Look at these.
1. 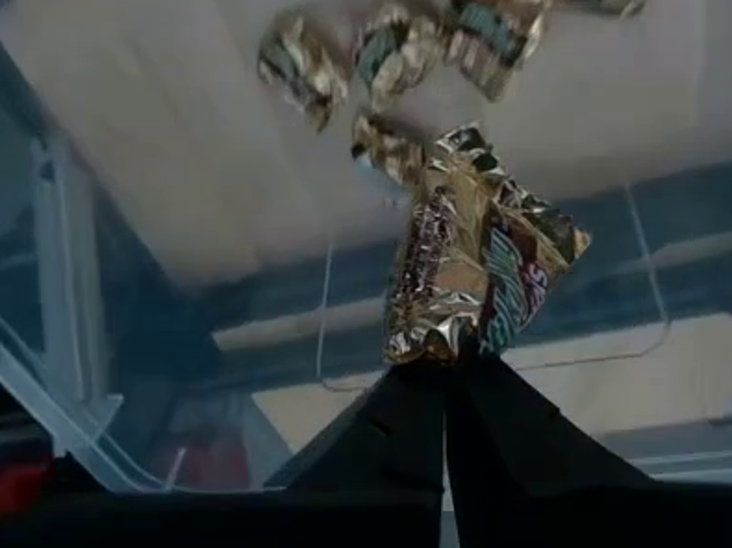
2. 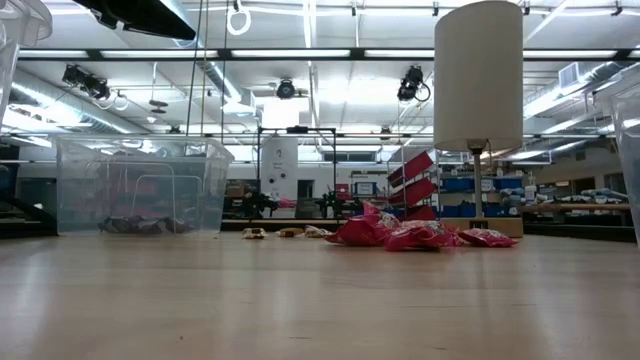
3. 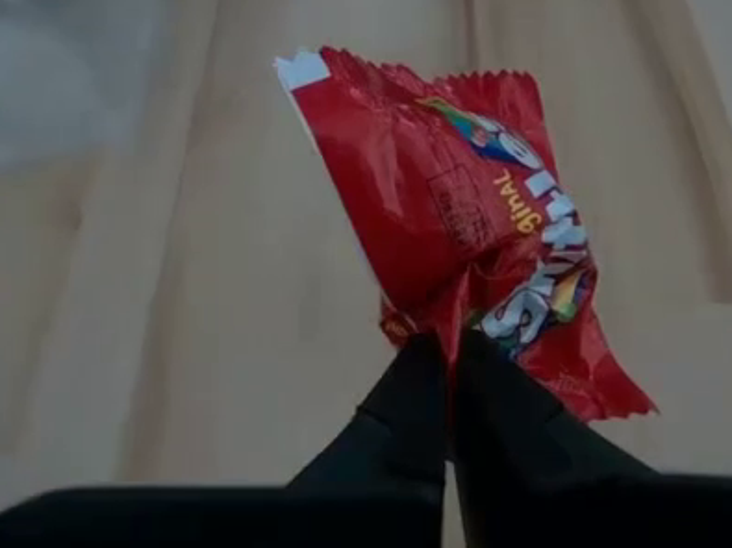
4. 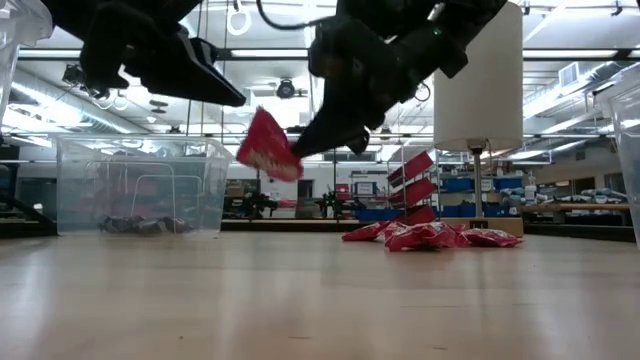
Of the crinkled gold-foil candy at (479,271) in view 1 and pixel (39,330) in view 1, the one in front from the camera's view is the crinkled gold-foil candy at (479,271) in view 1.
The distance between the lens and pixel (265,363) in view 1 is 14.3 in.
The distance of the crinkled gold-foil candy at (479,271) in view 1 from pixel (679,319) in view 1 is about 9.7 in.
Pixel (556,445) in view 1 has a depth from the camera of 2.6 in.
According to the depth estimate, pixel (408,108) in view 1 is 10.4 in from the camera.
